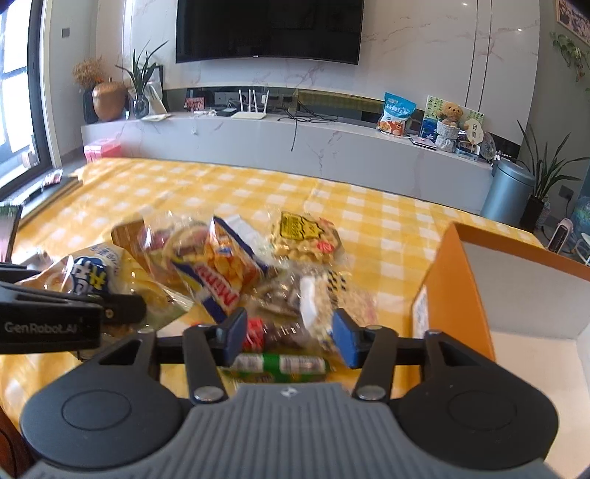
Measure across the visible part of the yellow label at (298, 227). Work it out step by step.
Actual span ~ 4.9 cm
Edge pixels: (280, 224), (322, 233)
Span in pixels = sqrt((322 - 280)**2 + (233 - 224)**2) = 43 px
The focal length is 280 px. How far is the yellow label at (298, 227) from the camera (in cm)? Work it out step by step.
Depth = focal length * actual span / span in pixels = 280 * 4.9 / 43 = 31.9 cm
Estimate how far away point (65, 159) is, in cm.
177.7
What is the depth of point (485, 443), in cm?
3.3
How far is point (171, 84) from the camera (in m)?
1.63
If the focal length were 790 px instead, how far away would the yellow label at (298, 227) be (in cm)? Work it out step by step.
Depth = focal length * actual span / span in pixels = 790 * 4.9 / 43 = 90.0 cm
